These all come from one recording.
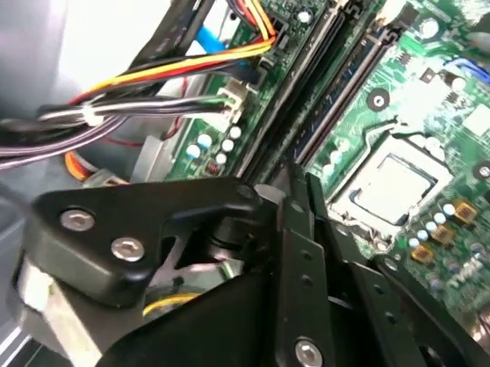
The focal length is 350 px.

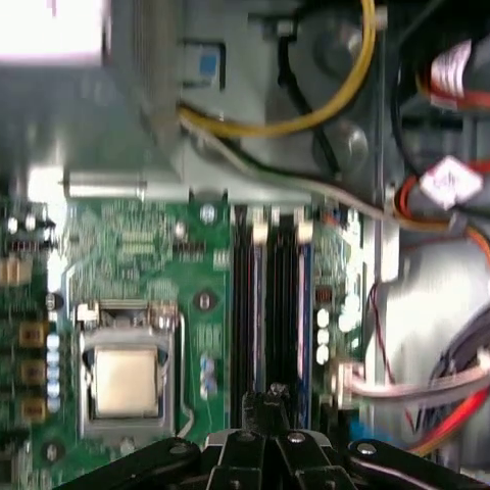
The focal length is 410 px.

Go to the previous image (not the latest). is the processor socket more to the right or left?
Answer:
right
